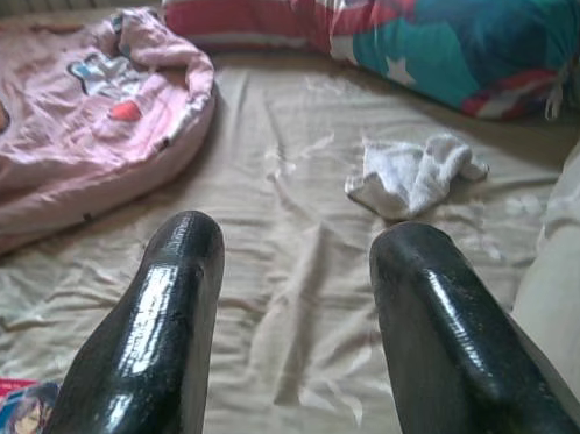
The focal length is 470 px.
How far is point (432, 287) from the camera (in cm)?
7.4
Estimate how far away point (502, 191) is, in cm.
63.9
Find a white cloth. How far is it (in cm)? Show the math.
Position in the image: (411, 173)
Endpoints: (345, 185), (486, 170)
Size in pixels = sqrt((486 - 345)^2 + (185 - 170)^2) = 142 px
Actual size: about 20.1 cm
Distance = focal length * actual size / size in pixels = 470 * 20.1 / 142 = 66.5 cm
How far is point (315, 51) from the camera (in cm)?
98.2
